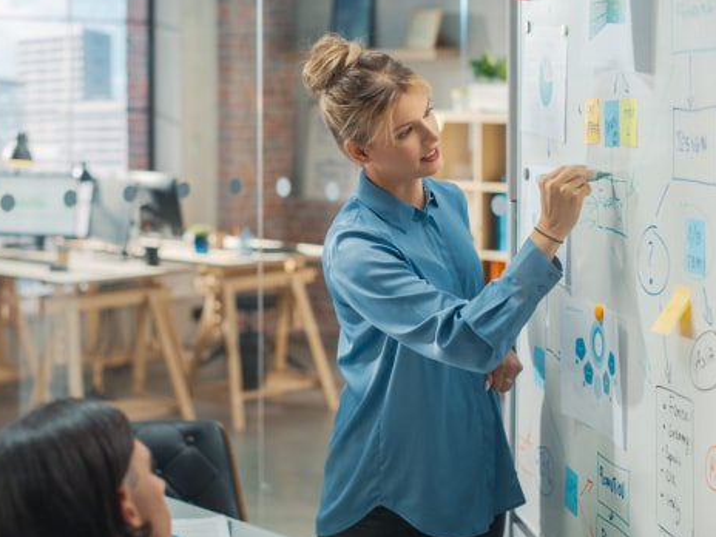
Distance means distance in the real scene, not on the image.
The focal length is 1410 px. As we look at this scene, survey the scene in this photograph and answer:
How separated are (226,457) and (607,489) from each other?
0.92m

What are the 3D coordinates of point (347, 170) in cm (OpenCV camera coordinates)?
(-4, -36, 518)

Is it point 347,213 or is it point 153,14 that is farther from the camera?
point 153,14

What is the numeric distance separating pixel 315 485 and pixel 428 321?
3106mm

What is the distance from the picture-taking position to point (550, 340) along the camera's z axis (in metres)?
2.71

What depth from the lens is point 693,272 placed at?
204 centimetres

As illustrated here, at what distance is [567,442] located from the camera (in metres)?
2.65

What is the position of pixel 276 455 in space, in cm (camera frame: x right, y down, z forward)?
(-31, 72, 541)

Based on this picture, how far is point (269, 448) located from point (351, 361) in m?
2.82

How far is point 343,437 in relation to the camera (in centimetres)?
264

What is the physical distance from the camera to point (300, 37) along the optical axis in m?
5.17

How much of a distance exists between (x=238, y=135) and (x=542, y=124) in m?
2.56

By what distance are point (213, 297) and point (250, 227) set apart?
0.95 feet

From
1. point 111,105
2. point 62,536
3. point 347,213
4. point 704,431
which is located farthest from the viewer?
point 111,105

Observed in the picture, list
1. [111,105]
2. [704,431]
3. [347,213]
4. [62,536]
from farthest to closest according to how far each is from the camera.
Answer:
[111,105] → [347,213] → [704,431] → [62,536]

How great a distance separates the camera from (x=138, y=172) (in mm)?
4992

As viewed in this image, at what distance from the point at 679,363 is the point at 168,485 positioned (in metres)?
1.30

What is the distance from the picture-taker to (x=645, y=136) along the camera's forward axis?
2198 millimetres

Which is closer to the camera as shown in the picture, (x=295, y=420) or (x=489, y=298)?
(x=489, y=298)

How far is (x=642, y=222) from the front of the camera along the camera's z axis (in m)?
2.22

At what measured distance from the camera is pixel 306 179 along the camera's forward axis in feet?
17.2

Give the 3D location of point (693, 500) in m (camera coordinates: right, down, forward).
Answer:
(0.49, 0.34, 2.08)

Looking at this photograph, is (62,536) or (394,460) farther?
(394,460)
